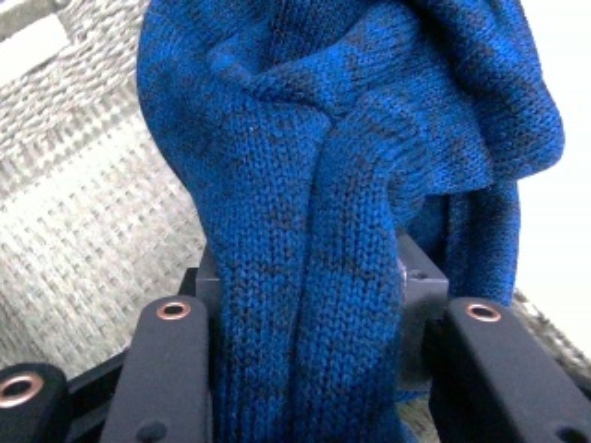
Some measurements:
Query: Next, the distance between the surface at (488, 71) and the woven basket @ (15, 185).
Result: 35.9 cm
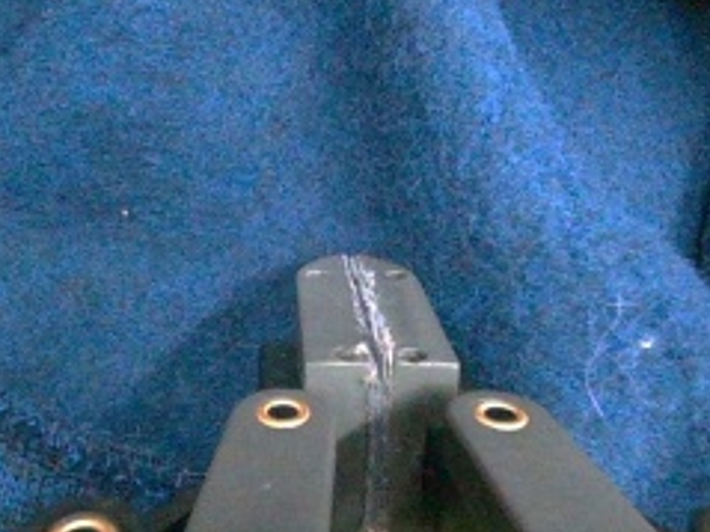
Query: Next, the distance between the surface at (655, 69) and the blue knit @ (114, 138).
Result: 12.1 cm
